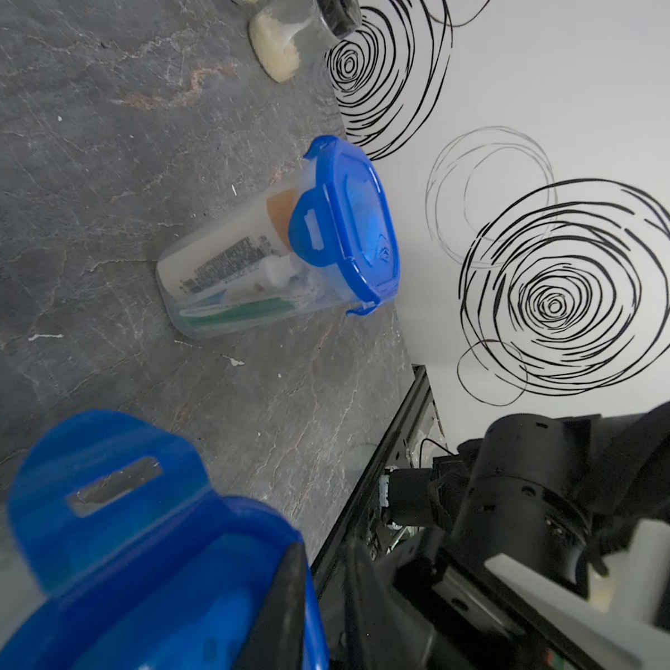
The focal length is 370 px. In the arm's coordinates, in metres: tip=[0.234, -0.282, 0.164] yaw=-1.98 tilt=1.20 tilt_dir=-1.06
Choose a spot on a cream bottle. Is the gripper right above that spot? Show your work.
Cream bottle: at (220, 255)
Spot straight below the gripper: (39, 524)
Error right in the image: about 0.038 m
Error up in the image: about 0.135 m
Image right, in the arm's axes = (cos(yaw), sin(yaw)) = (cos(-1.98), sin(-1.98)) = (-0.398, -0.917)
Image up, in the arm's axes = (-sin(yaw), cos(yaw)) = (0.917, -0.398)
Move = error right * image right + error up * image up = 0.038 * (-0.398, -0.917) + 0.135 * (0.917, -0.398) = (0.109, -0.089) m
Target = tip + move = (0.234, -0.282) + (0.109, -0.089) = (0.343, -0.371) m
Length of the move = sqrt(0.109^2 + (-0.089)^2) = 0.141 m
Lined up (within 0.02 m)? 0.141 >= 0.02, so no
